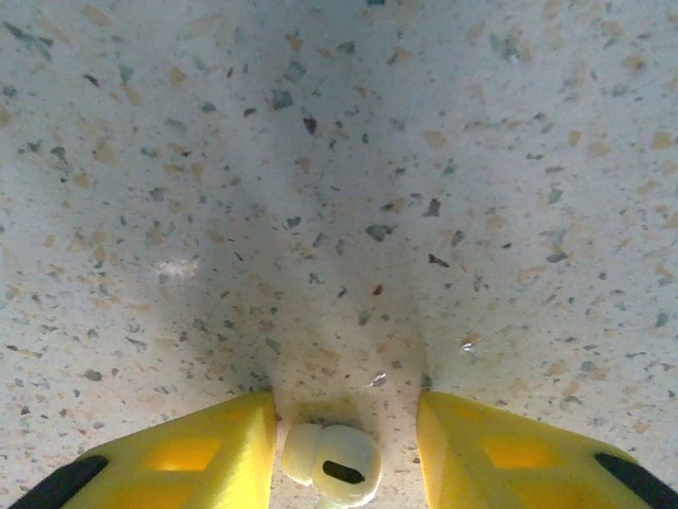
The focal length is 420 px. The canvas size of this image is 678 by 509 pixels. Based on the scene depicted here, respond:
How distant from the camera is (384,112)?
0.063 meters

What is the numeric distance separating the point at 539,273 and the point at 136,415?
93 millimetres

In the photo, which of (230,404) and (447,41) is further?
(230,404)

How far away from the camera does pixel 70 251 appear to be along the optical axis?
3.01 inches

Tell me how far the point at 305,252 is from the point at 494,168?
0.114 feet

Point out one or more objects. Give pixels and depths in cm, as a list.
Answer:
- table (319, 159): 6.7 cm
- whitish earbud (331, 464): 8.8 cm

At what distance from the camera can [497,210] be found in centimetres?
6.9

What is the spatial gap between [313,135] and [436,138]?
19 millimetres

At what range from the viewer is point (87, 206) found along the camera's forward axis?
0.072 metres

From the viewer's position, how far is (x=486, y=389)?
88 millimetres

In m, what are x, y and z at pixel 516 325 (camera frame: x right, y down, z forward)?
(0.034, 0.013, 0.080)

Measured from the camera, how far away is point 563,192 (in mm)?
67

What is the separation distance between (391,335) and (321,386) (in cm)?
2.0

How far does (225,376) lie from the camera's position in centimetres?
8.9

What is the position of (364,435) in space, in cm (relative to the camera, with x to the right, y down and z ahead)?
(0.5, 4.0, 9.3)

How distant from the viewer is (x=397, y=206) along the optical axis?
0.070 meters

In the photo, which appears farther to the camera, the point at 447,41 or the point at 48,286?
the point at 48,286
